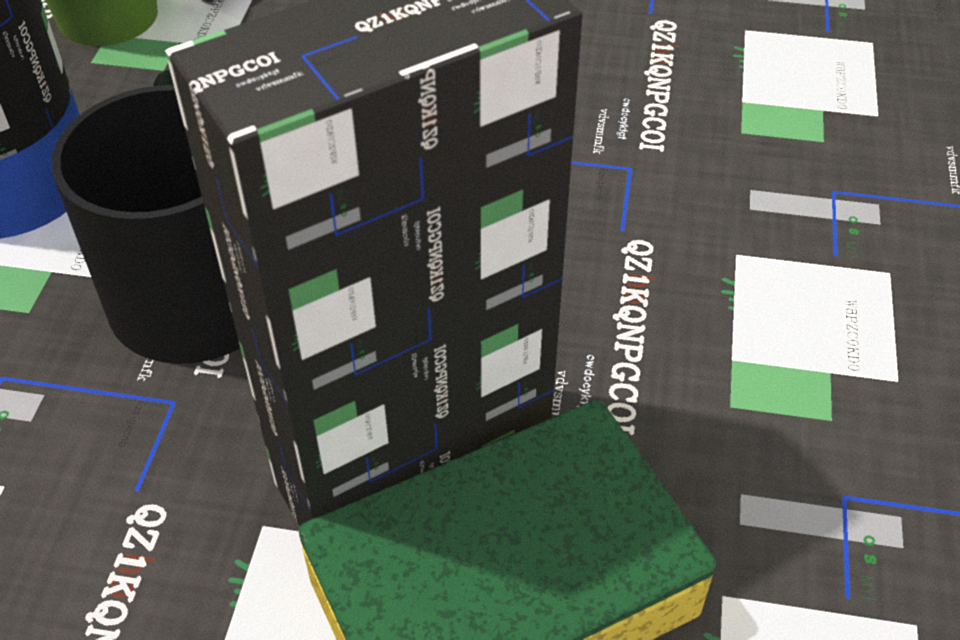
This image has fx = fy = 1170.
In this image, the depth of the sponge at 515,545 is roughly 14 inches.
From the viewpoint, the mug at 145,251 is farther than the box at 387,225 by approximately 4 inches.
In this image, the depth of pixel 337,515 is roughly 14 inches.
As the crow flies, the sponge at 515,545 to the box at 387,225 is 5 inches.
